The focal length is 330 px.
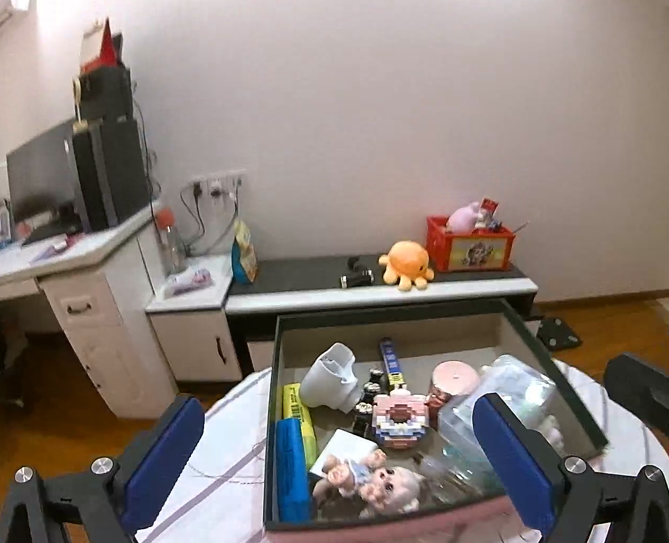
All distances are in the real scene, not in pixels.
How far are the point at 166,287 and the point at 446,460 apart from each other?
1113 mm

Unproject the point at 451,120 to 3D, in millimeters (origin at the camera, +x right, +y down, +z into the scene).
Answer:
(462, -613, 1151)

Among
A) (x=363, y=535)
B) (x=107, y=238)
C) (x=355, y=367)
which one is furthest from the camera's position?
(x=107, y=238)

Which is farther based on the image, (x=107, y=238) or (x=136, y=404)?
(x=136, y=404)

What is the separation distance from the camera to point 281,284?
3.786ft

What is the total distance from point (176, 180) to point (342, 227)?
2.320 ft

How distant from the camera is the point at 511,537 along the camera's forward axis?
0.159m

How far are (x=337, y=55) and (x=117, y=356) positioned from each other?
130.4 centimetres

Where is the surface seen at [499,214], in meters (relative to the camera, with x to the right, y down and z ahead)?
(0.750, -0.272, 1.343)

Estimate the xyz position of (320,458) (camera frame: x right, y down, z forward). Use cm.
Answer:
(-1.1, 14.6, 22.6)

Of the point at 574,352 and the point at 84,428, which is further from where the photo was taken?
the point at 574,352

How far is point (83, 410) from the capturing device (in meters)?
1.038

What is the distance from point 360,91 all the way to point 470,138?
48.4 cm

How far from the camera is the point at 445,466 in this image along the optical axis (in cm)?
21.8

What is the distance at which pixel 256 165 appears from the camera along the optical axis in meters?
1.180

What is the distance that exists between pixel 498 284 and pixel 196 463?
114.9cm

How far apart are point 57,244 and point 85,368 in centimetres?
45.8

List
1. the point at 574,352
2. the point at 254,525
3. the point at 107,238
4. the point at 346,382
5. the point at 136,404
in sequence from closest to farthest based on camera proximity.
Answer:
1. the point at 254,525
2. the point at 346,382
3. the point at 107,238
4. the point at 136,404
5. the point at 574,352

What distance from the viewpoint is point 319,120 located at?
112.6 cm

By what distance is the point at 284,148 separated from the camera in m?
1.162

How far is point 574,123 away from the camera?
1148 mm

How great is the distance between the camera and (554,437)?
0.192 m

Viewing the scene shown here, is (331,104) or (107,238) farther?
(331,104)
